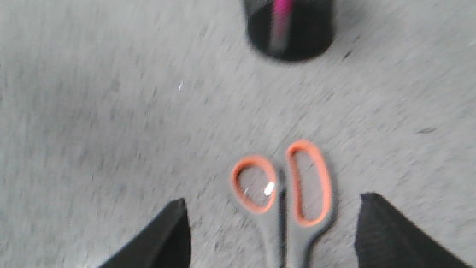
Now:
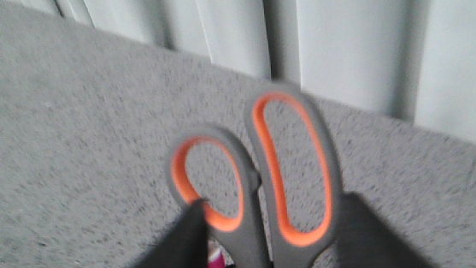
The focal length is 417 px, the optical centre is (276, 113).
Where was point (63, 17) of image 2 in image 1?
out of view
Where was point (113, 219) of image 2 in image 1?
out of view
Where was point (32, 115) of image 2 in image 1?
out of view
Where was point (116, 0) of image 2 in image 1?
out of view
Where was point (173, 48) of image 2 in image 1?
out of view
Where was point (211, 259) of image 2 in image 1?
on the gripper
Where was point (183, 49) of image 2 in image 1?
out of view
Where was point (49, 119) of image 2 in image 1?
out of view
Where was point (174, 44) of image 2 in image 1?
out of view
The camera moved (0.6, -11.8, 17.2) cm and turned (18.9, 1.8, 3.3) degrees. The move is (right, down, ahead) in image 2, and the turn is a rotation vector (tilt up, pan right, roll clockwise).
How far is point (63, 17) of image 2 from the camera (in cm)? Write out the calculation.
Match in image 1: out of view, so can't triangulate
Estimated depth ≈ 59.1 cm
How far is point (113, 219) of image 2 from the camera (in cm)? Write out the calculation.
Match in image 1: out of view, so can't triangulate
Estimated depth ≈ 33.0 cm
